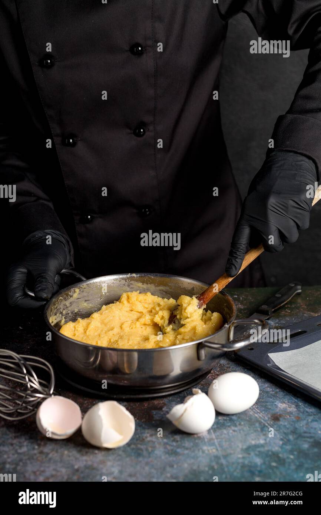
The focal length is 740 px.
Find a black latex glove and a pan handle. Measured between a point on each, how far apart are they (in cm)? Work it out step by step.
Black latex glove: at (37, 269), depth ~ 98.6 cm
Pan handle: at (231, 333), depth ~ 86.7 cm
Gap in the image plane ~ 25.6 cm
Depth gap = 98.6 - 86.7 = 11.9 cm
Distance = sqrt(gap in the image plane**2 + depth gap**2) = sqrt(25.6**2 + 11.9**2) = 28.2 cm
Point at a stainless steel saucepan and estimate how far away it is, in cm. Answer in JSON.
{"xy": [140, 360], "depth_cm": 79.3}
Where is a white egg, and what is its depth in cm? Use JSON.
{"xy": [108, 425], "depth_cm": 75.4}
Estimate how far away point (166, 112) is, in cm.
109.5
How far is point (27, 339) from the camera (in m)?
0.967
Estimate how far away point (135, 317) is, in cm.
94.0
